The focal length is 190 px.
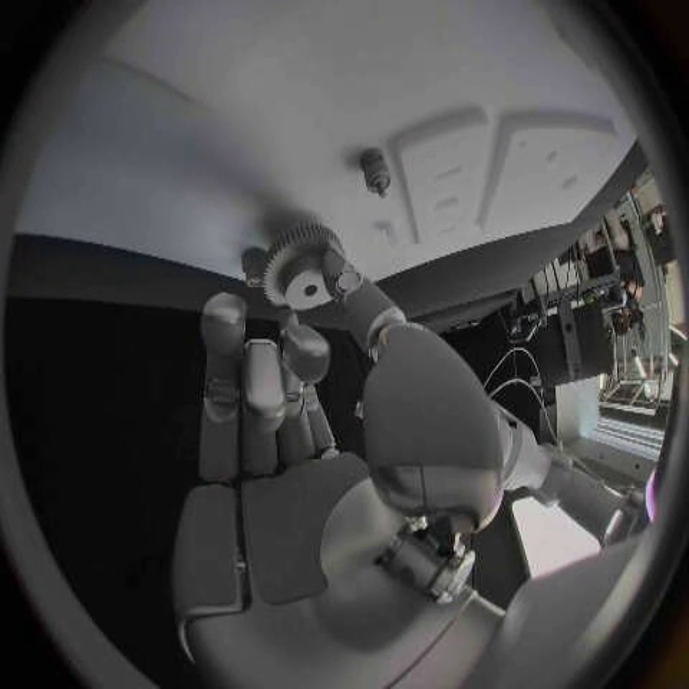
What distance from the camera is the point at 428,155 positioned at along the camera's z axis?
7.6cm

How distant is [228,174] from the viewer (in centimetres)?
7.4

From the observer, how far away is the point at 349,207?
0.120 meters

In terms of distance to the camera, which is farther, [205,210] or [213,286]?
[213,286]

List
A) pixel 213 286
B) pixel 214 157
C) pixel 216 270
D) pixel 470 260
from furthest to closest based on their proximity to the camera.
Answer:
1. pixel 470 260
2. pixel 213 286
3. pixel 216 270
4. pixel 214 157

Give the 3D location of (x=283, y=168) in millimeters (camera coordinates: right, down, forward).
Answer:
(-29, -72, 82)

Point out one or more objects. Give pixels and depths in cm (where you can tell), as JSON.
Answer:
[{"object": "gear", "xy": [300, 274]}, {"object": "small upright peg", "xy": [378, 171], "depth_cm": 8.0}, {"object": "board", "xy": [216, 129]}]

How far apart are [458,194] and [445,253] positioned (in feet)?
0.361

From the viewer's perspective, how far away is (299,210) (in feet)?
0.373

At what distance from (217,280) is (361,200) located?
15.6cm

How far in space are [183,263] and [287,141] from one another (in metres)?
0.129

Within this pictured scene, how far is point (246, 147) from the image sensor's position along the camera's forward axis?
0.211ft

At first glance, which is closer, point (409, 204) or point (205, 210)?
point (205, 210)

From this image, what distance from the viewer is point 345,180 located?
0.319ft

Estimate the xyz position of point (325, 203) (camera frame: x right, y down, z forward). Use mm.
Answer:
(-9, -72, 112)

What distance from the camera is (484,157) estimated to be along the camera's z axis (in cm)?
7.4

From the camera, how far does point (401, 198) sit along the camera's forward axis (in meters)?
0.117
